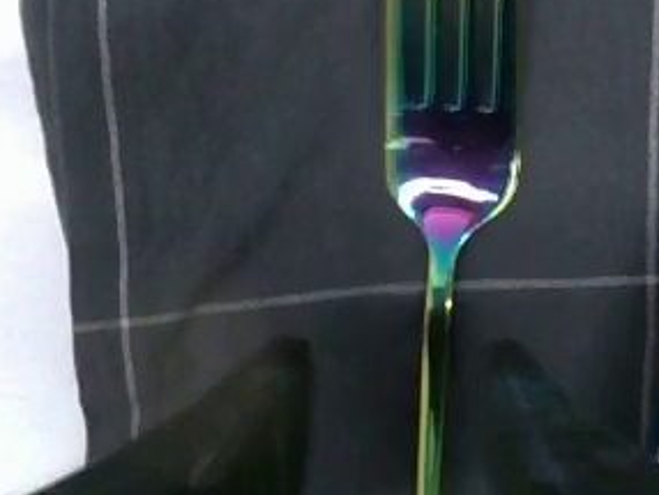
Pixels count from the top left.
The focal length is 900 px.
What distance separates the spot at pixel x=229, y=452 from the camera? Roughly is fine.
Approximately 97 mm.
What distance separates the spot at pixel x=293, y=268 from the camera? Roughly is fine.
Approximately 165 mm.
What distance separates the spot at pixel x=256, y=272 from the camera? Roughly is fine.
Approximately 166 mm.
What distance separates the spot at pixel x=187, y=222 from the camera? Roughly is fine.
Approximately 166 mm.
What distance separates the spot at pixel x=618, y=415 from the camera? Roughly is fine.
Approximately 158 mm.
What distance separates the spot at pixel x=459, y=35 from the camera? Roughly is fine.
Approximately 151 mm.
Is the separation between the spot at pixel x=296, y=351 and the camera under 300 mm? (yes/no)
yes
Estimate the real-world distance between the spot at pixel x=293, y=268 and the spot at pixel x=187, y=222. Roughly is fine.
Around 21 mm.
